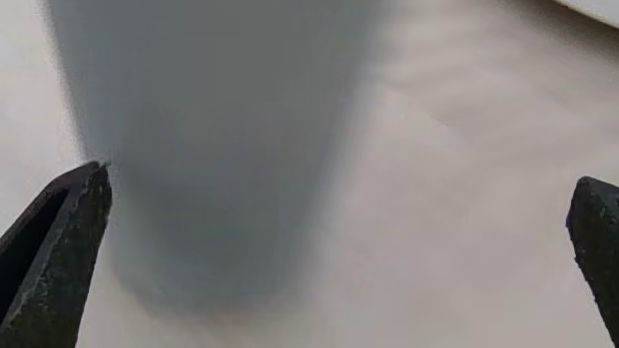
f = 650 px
[INFO] pixel x=164, y=295 distance to camera (millimetres): 164
[INFO] range pixel x=563, y=42 to pixel x=126, y=47 (millimetres): 239
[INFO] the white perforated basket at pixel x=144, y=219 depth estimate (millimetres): Not in view
[INFO] d(the cup at pixel x=220, y=75, pixel x=304, y=91) (millimetres): 17
